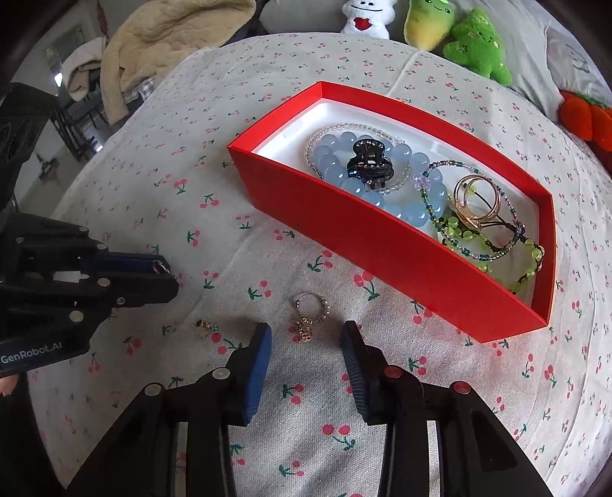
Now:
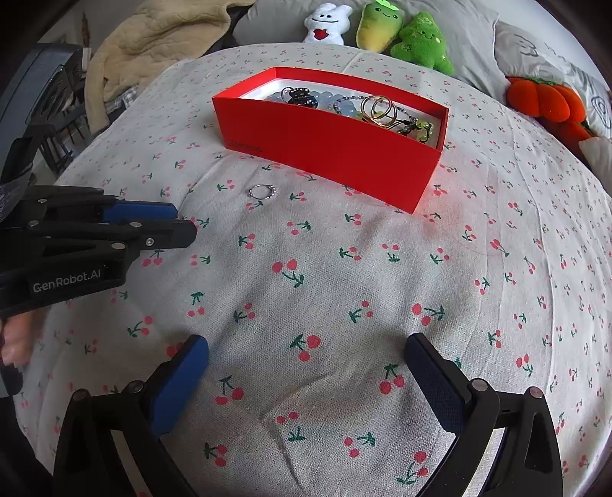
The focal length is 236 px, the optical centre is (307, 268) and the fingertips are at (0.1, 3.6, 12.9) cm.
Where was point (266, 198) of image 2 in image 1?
[317, 323]
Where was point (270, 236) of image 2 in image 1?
[321, 391]
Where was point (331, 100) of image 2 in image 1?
[412, 166]
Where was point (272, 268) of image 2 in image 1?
[322, 429]
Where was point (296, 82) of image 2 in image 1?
[350, 110]
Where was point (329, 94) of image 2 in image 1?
[406, 148]
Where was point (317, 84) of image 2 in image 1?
[383, 118]
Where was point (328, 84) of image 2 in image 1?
[396, 120]
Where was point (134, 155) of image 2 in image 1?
[137, 199]
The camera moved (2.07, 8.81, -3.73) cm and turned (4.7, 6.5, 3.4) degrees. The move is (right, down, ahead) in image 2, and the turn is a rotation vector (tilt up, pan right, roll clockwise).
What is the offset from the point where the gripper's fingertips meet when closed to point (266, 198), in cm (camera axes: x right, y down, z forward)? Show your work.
Same point in image 1: (317, 323)
Lens distortion: small
With the camera's turn undone = (317, 323) rotated by (-4.7, -6.5, -3.4) degrees = (294, 344)
Parallax in y = 344 - 198 = 146 px
Pixels from centre = 344 - 268 = 76 px
Depth = (focal length * move down - pixels from centre * move ahead) / parallax = (236 * 8.81 - 76 * (-3.73)) / 146 = (2079.16 - (-283.48)) / 146 = 2362.64 / 146 = 16.2 cm
Right of the camera ≈ -2.9 cm
Down from the camera ≈ -5.0 cm
Offset = (right, down, depth) - fingertips = (-2.9, -5.0, 16.2) - (0.1, 3.6, 12.9) = (-3.0, -8.6, 3.3) cm
Between the fingers? no
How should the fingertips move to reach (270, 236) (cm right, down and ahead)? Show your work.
Same point in image 1: (321, 391)
Lens distortion: large, but it has little effect on this depth
With the camera's turn undone = (321, 391) rotated by (-4.7, -6.5, -3.4) degrees = (302, 416)
Parallax in y = 416 - 236 = 180 px
Pixels from centre = 416 - 268 = 148 px
Depth = (focal length * move down - pixels from centre * move ahead) / parallax = (236 * 8.81 - 148 * (-3.73)) / 180 = (2079.16 - (-552.04)) / 180 = 2631.2 / 180 = 14.6 cm
Right of the camera = (x - centre x) * depth / focal length = (270 - 307) * 14.6 / 236 = -2.3 cm
Down from the camera = (y - centre y) * depth / focal length = (236 - 268) * 14.6 / 236 = -2.0 cm
Offset = (right, down, depth) - fingertips = (-2.3, -2.0, 14.6) - (0.1, 3.6, 12.9) = (-2.4, -5.6, 1.7) cm
Between the fingers? no
